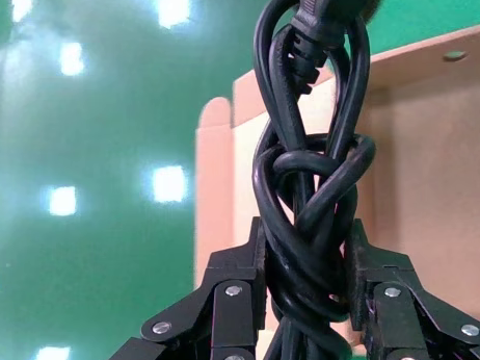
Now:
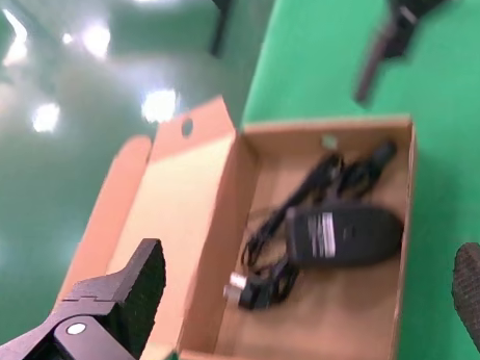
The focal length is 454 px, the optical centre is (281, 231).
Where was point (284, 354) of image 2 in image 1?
hidden
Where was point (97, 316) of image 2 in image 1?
on the gripper
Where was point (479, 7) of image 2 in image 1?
out of view
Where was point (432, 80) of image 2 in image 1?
out of view
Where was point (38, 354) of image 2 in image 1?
on the gripper
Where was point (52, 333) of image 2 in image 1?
on the gripper
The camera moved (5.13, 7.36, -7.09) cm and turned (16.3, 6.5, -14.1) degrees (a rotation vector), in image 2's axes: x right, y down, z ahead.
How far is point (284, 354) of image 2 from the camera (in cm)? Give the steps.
In image 1: hidden, so can't triangulate
Estimated depth ~ 39.3 cm
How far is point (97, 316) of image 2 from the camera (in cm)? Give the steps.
In image 1: it moves with the camera, so can't triangulate
Estimated depth ~ 11.2 cm
